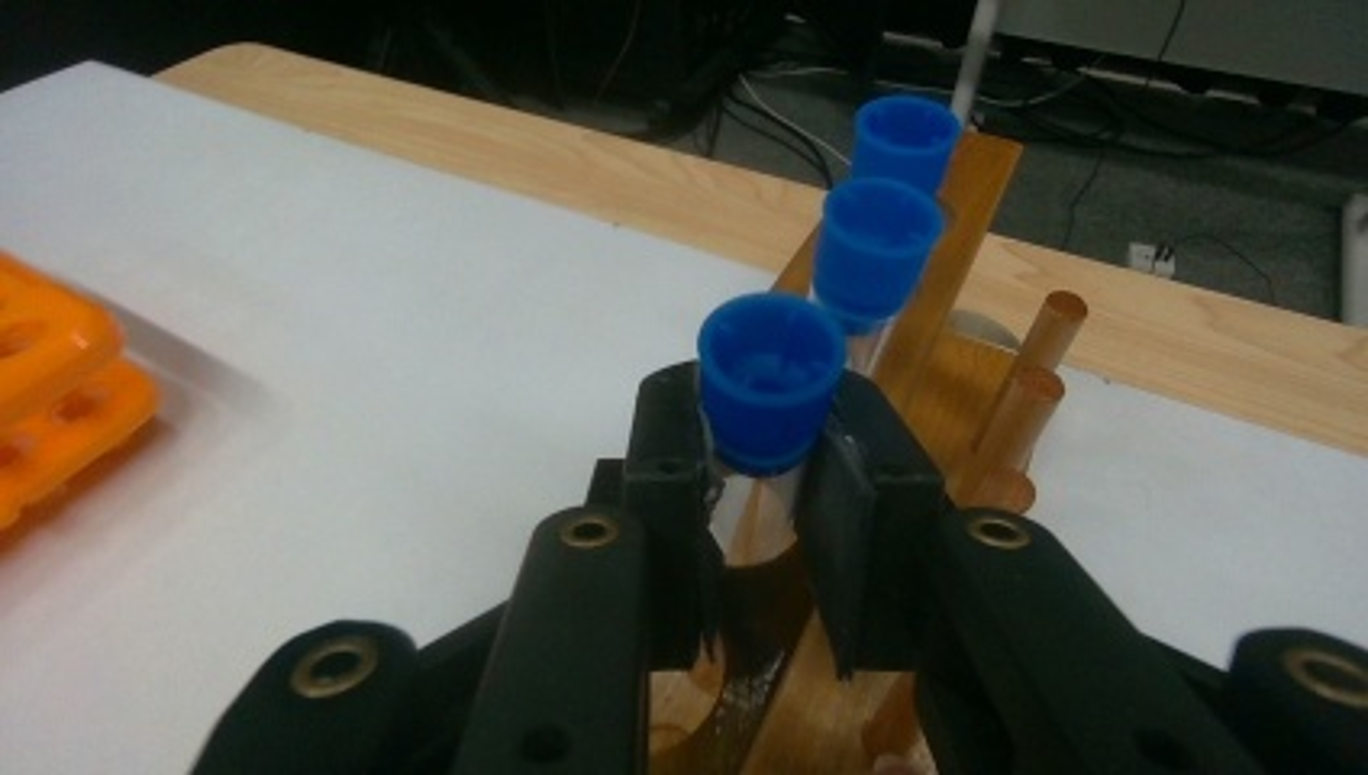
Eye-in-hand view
- the blue cap @ (x=772, y=347) width, estimated: 1.4 cm.
- the blue cap @ (x=772, y=347) longest dimension: 2.0 cm.
- the blue cap @ (x=772, y=347) range from camera: 8.0 cm.
